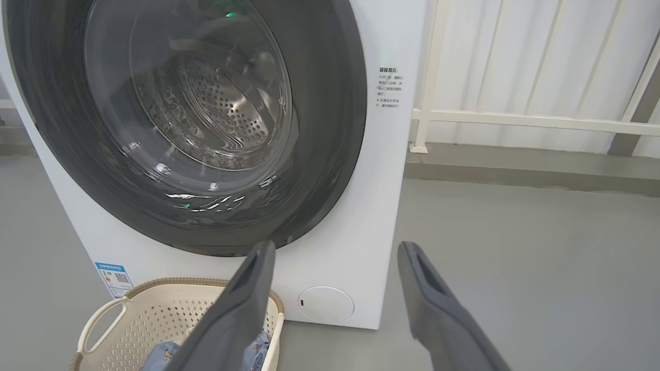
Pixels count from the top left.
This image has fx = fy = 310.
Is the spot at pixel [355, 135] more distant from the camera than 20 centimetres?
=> yes
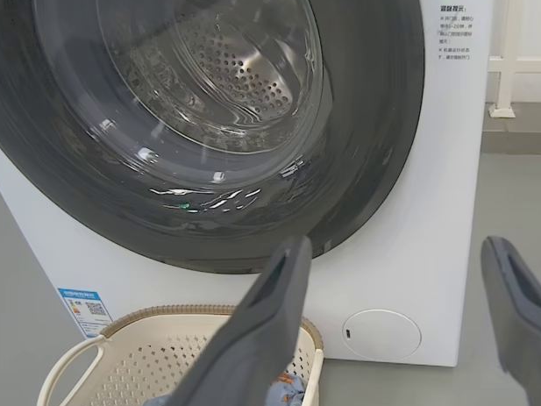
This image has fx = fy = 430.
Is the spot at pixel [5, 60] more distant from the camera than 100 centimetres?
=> no
